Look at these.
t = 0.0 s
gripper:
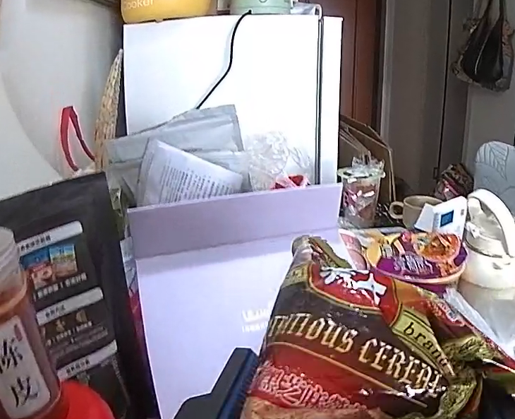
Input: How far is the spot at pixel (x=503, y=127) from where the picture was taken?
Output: 188.7 cm
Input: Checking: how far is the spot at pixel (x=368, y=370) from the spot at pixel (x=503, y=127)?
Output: 221.3 cm
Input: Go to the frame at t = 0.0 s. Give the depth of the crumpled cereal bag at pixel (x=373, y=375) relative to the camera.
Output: 7.4 cm
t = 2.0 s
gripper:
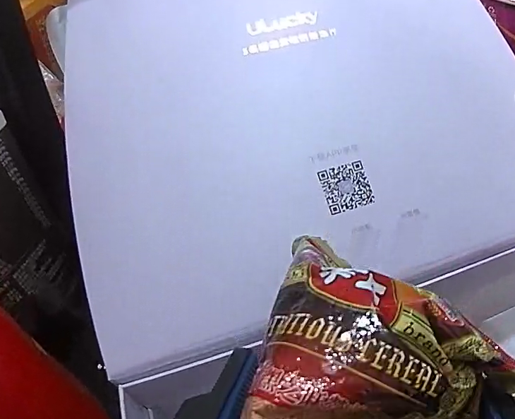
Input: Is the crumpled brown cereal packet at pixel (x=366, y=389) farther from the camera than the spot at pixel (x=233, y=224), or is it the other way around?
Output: The spot at pixel (x=233, y=224)
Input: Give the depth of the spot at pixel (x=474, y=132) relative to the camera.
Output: 17.2 cm
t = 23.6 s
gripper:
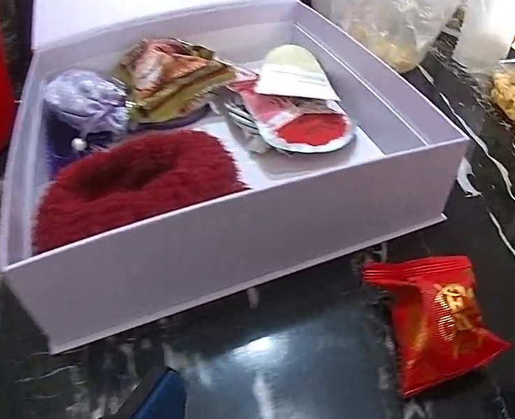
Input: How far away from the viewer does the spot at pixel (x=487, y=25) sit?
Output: 34.9 cm
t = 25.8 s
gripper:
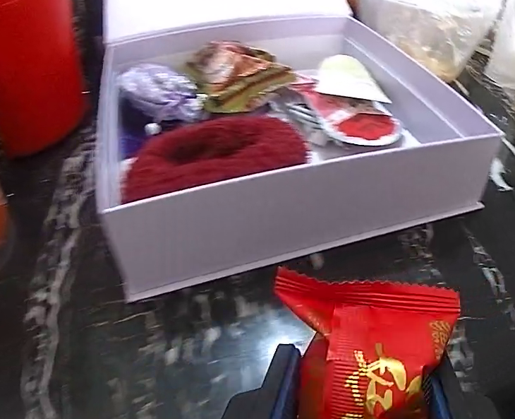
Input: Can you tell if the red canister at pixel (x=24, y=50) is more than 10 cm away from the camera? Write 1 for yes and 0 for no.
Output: 1
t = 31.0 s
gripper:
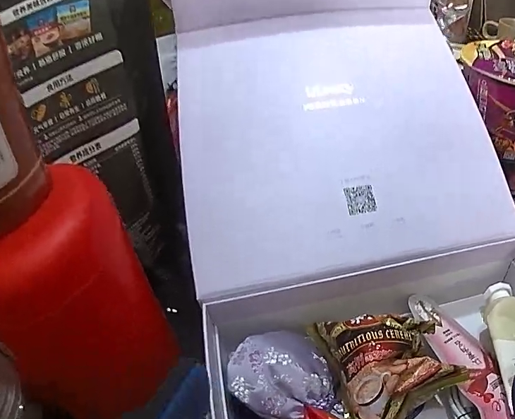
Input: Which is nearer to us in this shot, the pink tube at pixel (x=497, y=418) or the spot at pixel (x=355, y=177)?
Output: The pink tube at pixel (x=497, y=418)
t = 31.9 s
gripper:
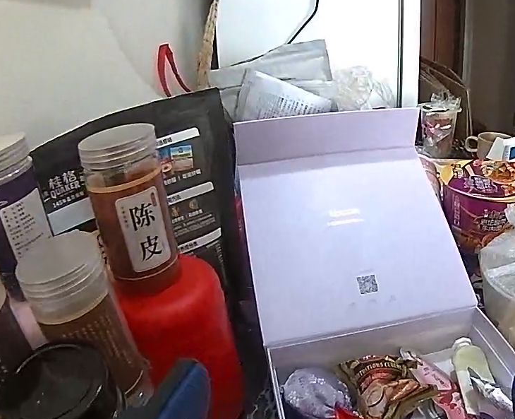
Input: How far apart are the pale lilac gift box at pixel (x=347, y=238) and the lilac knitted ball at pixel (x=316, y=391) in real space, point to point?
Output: 16.9 cm
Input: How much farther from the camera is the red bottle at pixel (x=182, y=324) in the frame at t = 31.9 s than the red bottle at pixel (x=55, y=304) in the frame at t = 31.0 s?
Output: 13.5 cm
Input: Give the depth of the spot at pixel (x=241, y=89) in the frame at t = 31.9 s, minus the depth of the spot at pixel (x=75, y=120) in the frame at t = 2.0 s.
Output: 47.0 cm
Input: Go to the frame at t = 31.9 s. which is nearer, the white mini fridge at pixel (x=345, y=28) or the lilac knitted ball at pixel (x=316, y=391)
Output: The lilac knitted ball
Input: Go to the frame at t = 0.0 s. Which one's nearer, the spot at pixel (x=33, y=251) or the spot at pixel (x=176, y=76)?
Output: The spot at pixel (x=33, y=251)
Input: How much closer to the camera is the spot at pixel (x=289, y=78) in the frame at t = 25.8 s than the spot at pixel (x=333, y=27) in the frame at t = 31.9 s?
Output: 65.5 cm
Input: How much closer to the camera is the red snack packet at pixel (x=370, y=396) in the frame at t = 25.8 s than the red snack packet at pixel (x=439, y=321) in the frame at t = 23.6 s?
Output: 7.0 cm
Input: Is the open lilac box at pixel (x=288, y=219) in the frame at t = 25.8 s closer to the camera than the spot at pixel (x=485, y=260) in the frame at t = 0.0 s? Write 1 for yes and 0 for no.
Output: 1
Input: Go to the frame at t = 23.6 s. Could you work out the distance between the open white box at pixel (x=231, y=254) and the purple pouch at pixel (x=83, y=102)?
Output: 16.1 cm
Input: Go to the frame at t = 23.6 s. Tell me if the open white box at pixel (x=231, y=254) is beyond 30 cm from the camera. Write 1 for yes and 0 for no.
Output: 0
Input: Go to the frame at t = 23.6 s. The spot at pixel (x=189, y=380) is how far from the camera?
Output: 17.5 cm
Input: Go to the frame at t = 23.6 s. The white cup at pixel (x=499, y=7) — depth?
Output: 33.2 cm
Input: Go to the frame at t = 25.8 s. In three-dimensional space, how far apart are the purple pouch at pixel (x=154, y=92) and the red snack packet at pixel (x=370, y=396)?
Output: 27.3 cm
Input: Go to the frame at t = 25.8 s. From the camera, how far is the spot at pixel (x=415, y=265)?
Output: 22.6 cm
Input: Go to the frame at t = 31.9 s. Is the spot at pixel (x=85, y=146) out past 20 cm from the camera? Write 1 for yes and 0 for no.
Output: 1
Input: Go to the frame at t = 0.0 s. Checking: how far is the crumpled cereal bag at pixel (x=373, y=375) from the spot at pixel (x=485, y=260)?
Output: 50.4 cm
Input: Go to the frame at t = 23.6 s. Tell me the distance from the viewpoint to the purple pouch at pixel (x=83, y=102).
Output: 26.8 cm
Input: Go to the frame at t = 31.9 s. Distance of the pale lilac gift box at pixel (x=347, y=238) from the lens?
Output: 45.1 cm
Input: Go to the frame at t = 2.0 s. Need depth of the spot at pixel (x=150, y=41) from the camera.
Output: 19.9 cm
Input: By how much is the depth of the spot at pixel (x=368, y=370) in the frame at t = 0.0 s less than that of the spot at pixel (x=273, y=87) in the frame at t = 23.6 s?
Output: 19.6 cm
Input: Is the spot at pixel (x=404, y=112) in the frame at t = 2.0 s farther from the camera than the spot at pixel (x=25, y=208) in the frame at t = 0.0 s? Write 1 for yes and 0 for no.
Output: 0
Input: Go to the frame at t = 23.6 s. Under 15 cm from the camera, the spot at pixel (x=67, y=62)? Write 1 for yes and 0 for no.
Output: 0
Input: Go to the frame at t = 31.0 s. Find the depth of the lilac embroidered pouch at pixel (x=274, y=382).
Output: 22.6 cm
